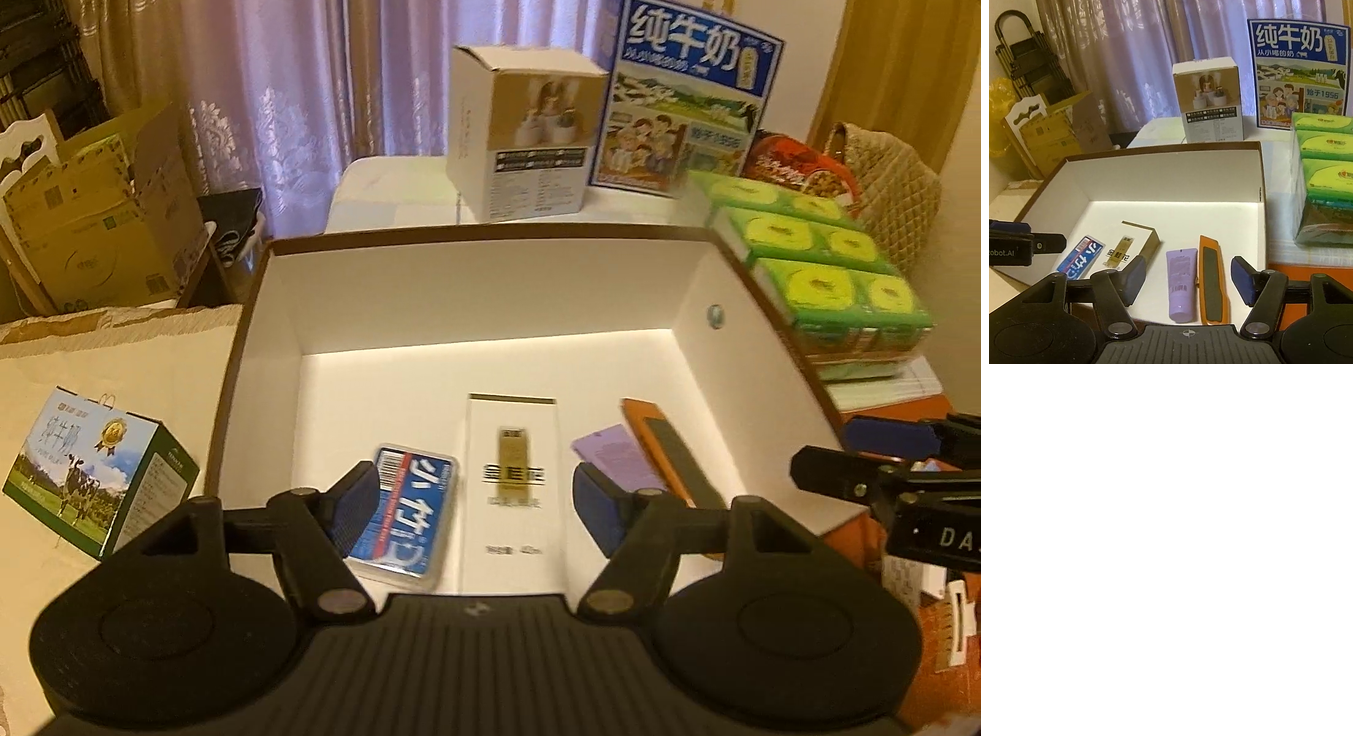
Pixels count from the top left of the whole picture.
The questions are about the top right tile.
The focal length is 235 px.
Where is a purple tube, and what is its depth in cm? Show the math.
Pixel: (1180, 282)
Endpoints: (1167, 286), (1196, 285)
Apparent size = √((1196 − 1167)² + (286 − 285)²) = 29 px
Actual size ≈ 3.7 cm
Distance from the camera = focal length × actual size / apparent size = 235 × 3.7 / 29 = 30.0 cm
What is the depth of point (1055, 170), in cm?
36.6
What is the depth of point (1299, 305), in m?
0.233
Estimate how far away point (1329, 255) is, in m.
0.282
